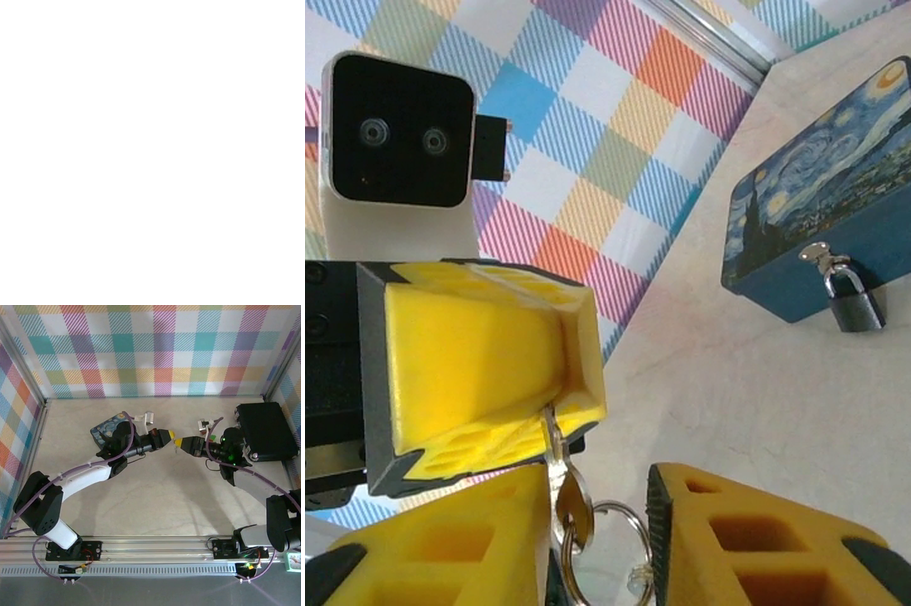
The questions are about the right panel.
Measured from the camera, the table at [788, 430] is 38.2 centimetres away.
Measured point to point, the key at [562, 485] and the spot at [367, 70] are 12.7 centimetres apart.
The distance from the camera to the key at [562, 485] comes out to 9.6 centimetres.
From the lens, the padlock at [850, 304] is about 35.4 centimetres away.
